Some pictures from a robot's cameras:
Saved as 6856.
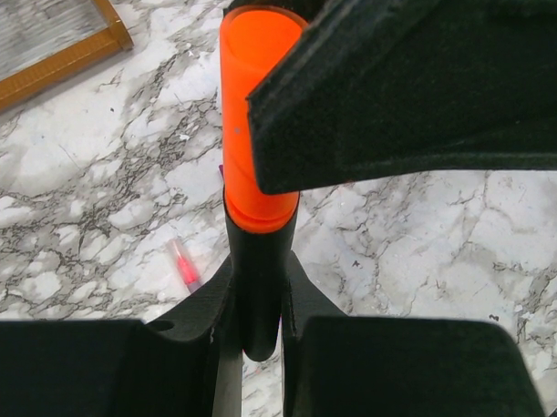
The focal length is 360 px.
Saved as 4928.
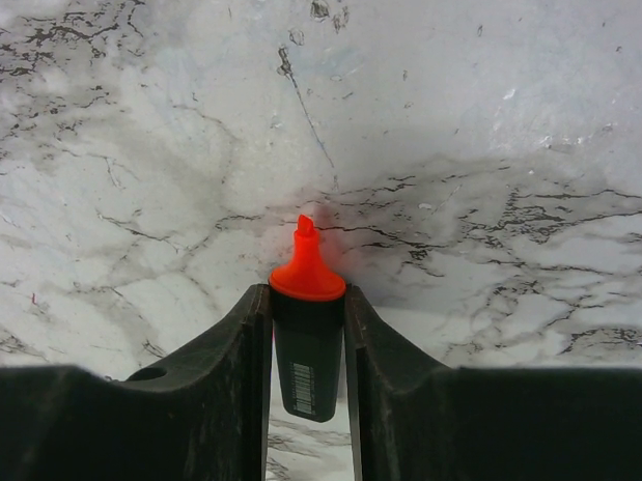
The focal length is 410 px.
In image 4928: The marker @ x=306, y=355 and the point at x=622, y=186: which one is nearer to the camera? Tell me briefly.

The point at x=622, y=186 is in front.

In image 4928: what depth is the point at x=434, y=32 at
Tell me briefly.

About 10 centimetres from the camera.

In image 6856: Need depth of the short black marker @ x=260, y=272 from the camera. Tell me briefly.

I'd say 9 centimetres.

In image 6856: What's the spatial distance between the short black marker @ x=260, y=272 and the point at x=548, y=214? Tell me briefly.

I'd say 37 centimetres.

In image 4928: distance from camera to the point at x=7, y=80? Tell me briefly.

Maybe 14 centimetres.

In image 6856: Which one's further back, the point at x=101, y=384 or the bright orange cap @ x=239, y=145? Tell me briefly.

The bright orange cap @ x=239, y=145 is further away.

